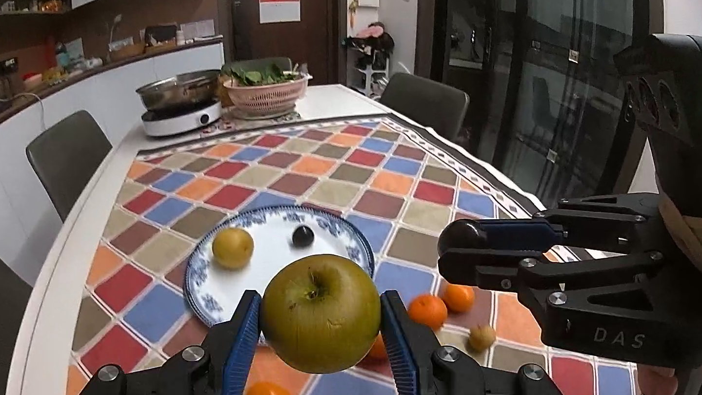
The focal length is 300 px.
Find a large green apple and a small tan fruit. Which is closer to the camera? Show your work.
Large green apple: pixel (319, 317), depth ≈ 9.7 cm
Small tan fruit: pixel (232, 244), depth ≈ 32.0 cm
Comparison: 9.7 < 32.0
Answer: large green apple
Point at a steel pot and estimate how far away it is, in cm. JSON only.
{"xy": [189, 88], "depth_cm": 66.5}
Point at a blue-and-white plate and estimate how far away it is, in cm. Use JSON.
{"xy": [213, 289], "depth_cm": 31.0}
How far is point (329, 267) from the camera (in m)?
0.108
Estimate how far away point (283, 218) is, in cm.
40.9
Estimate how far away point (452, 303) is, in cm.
27.9
